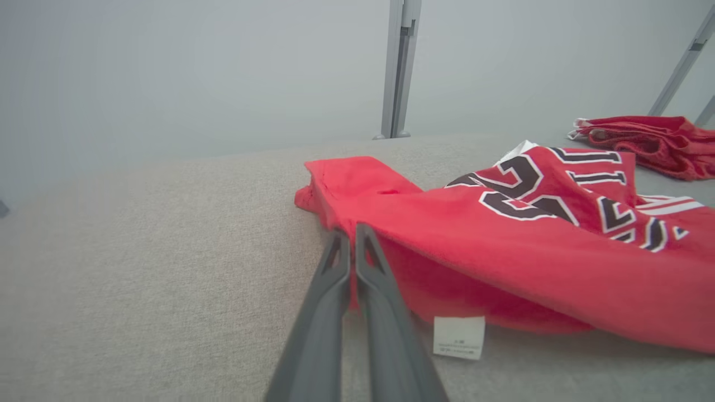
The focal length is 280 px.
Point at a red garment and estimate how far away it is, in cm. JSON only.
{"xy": [663, 154], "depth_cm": 32.4}
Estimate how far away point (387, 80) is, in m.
0.67
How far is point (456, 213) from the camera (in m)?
0.18
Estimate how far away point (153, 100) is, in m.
0.54
